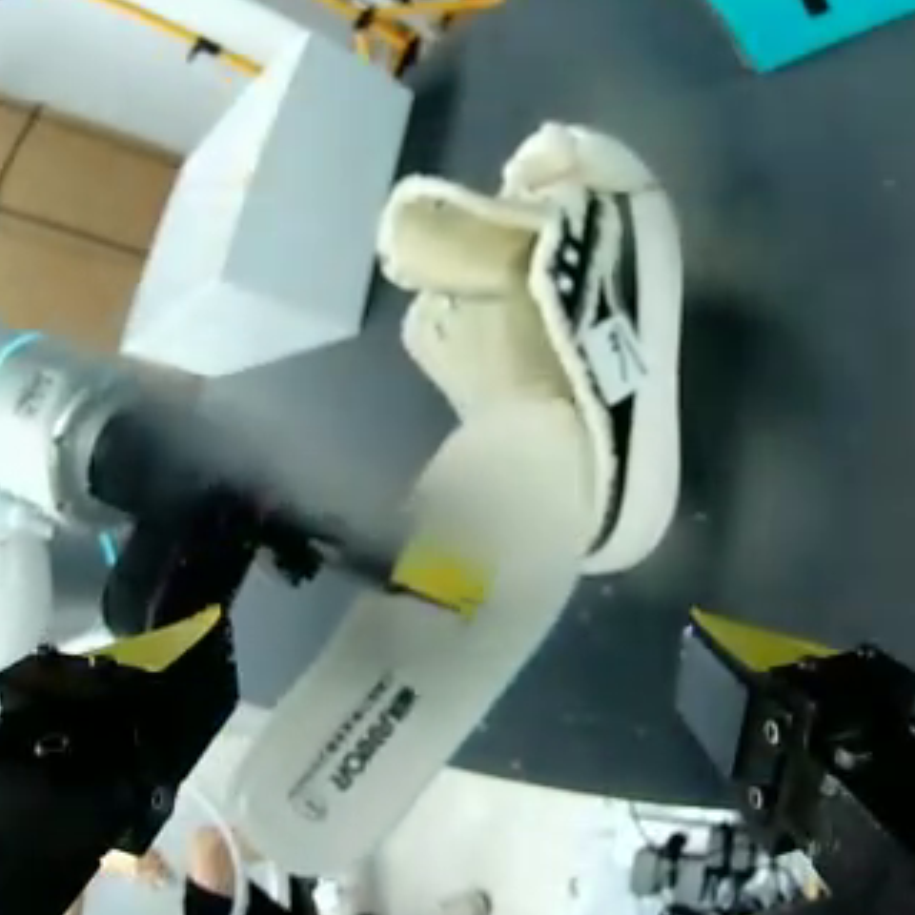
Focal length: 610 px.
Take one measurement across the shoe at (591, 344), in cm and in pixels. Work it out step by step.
Actual span ≈ 12.6 cm
Edges: (450, 399), (679, 311)
Span in the image = sqrt((679 - 450)^2 + (399 - 311)^2) = 245 px
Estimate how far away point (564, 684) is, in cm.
29.6
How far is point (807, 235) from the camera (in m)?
0.26
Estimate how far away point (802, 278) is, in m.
0.25
